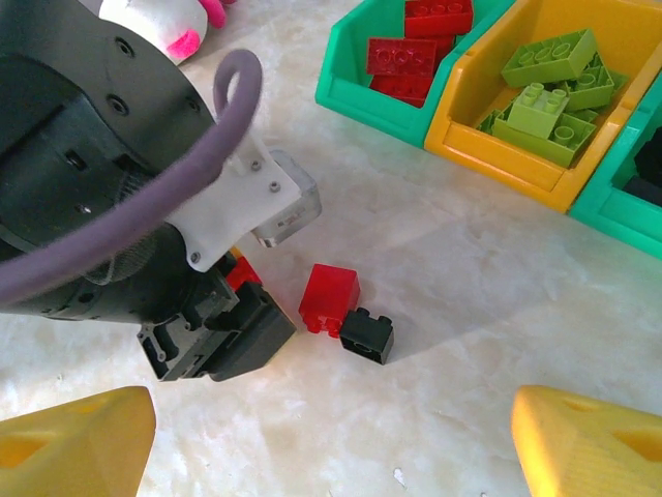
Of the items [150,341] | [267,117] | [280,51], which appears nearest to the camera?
[150,341]

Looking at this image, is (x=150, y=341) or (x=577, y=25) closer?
(x=150, y=341)

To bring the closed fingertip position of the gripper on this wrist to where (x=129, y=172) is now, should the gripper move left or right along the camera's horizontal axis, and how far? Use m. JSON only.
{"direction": "left", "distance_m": 0.058}

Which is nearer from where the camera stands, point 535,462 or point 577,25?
point 535,462

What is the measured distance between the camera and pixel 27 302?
0.496 feet

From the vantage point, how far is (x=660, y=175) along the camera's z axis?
0.295m

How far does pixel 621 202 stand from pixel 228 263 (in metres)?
0.255

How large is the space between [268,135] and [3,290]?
1.167ft

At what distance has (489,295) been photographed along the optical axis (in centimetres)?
29.6

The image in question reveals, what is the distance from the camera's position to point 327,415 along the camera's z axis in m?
0.271

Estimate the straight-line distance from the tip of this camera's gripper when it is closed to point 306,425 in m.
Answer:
0.194

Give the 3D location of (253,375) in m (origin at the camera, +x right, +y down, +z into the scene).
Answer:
(-0.056, 0.088, 0.292)

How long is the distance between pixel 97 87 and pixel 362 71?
0.340 meters

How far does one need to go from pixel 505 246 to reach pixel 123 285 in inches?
10.39

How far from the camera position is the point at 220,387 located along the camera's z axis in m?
0.291

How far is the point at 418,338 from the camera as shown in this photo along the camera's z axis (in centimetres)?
28.8

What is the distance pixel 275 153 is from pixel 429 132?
0.160 m

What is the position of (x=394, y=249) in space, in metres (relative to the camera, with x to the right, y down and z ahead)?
(0.051, -0.003, 0.327)

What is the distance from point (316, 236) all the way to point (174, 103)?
0.706 feet

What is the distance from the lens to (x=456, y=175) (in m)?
0.354

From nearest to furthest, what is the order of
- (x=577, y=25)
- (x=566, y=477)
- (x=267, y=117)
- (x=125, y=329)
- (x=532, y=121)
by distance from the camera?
(x=566, y=477) < (x=532, y=121) < (x=125, y=329) < (x=577, y=25) < (x=267, y=117)

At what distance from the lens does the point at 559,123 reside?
0.306 meters

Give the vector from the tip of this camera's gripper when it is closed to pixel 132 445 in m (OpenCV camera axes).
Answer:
(-0.042, 0.005, -0.008)

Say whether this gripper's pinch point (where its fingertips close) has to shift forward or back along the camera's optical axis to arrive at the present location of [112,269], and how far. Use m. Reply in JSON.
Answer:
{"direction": "forward", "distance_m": 0.071}

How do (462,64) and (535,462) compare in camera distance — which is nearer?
(535,462)

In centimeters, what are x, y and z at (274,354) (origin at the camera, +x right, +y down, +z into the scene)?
(-3.8, 6.8, 27.3)

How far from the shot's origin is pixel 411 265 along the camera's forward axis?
1.043 ft
